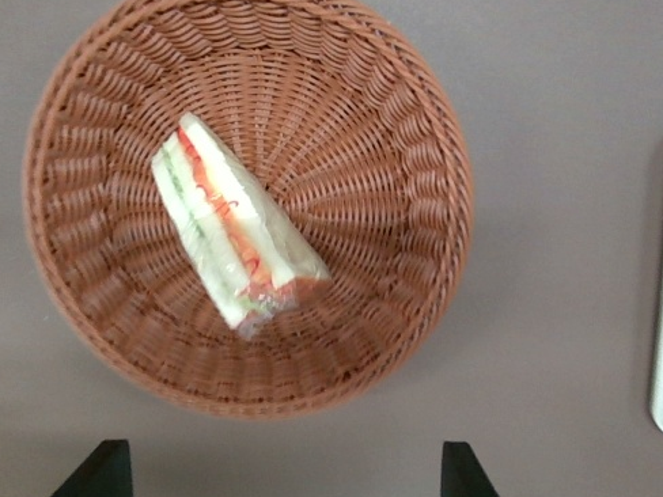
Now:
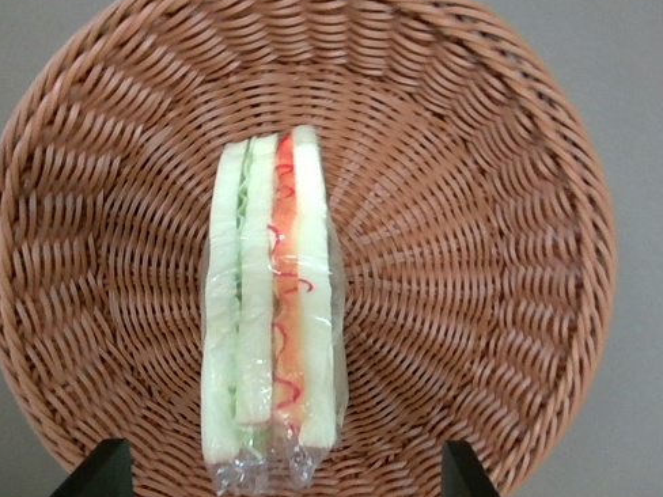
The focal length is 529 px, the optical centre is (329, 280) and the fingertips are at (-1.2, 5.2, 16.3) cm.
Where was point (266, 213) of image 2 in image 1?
[192, 180]
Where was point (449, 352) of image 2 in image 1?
[380, 232]
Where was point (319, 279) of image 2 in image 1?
[239, 195]
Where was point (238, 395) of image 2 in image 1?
[229, 284]
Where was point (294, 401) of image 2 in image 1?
[258, 266]
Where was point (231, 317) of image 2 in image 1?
[202, 248]
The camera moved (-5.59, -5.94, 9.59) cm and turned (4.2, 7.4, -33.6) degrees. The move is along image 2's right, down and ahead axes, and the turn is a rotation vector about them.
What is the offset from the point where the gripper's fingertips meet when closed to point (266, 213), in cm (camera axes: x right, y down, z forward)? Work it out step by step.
Match in image 1: (192, 180)
Lens distortion: small
Corrected for the turn = (192, 180) rotated by (-4.2, -7.4, 33.6) degrees = (193, 135)
Disparity in y = 135 - 213 = -78 px
Pixels from centre = 135 - 280 = -145 px
Depth = (focal length × move down - pixels from centre × move ahead) / disparity = (529 × (-5.94) - (-145) × 9.59) / (-78) = (-3142.26 - (-1390.55)) / (-78) = -1751.71 / (-78) = 22.5 cm
Right of the camera = (x - centre x) × depth / focal length = (266 - 329) × 22.5 / 529 = -2.7 cm
Down from the camera = (y - centre y) × depth / focal length = (213 - 280) × 22.5 / 529 = -2.8 cm
Offset = (right, down, depth) - fingertips = (-2.7, -2.8, 22.5) - (-1.2, 5.2, 16.3) = (-1.5, -8.0, 6.2) cm
Between the fingers? no
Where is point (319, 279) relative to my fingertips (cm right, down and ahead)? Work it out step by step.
Match in image 1: (239, 195)
Lens distortion: small
Corrected for the turn = (239, 195) rotated by (-4.2, -7.4, 33.6) degrees = (225, 175)
Disparity in y = 175 - 279 = -104 px
Pixels from centre = 175 - 280 = -105 px
Depth = (focal length × move down - pixels from centre × move ahead) / disparity = (529 × (-5.94) - (-105) × 9.59) / (-104) = (-3142.26 - (-1006.95)) / (-104) = -2135.31 / (-104) = 20.5 cm
Right of the camera = (x - centre x) × depth / focal length = (319 - 329) × 20.5 / 529 = -0.4 cm
Down from the camera = (y - centre y) × depth / focal length = (279 - 280) × 20.5 / 529 = 0.0 cm
Offset = (right, down, depth) - fingertips = (-0.4, 0.0, 20.5) - (-1.2, 5.2, 16.3) = (0.8, -5.2, 4.2) cm
Between the fingers? no
